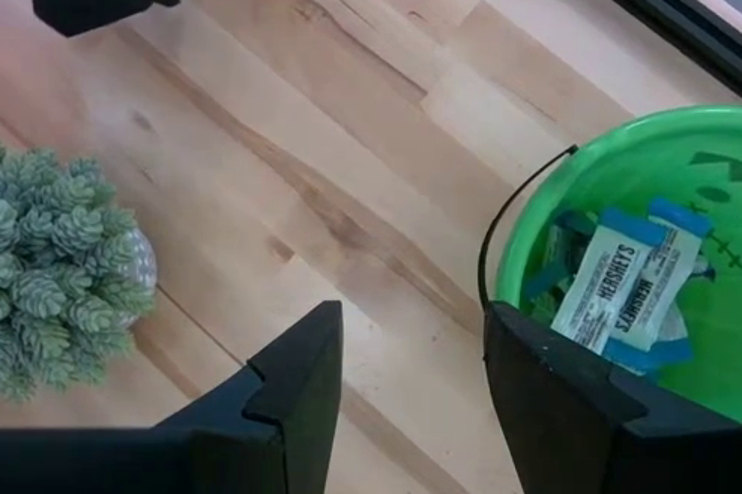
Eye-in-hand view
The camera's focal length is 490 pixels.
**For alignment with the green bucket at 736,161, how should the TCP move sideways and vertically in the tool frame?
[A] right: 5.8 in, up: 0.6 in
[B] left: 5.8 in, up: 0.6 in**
[A]

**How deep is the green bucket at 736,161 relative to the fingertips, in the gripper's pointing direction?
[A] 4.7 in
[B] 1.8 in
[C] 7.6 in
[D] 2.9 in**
[A]

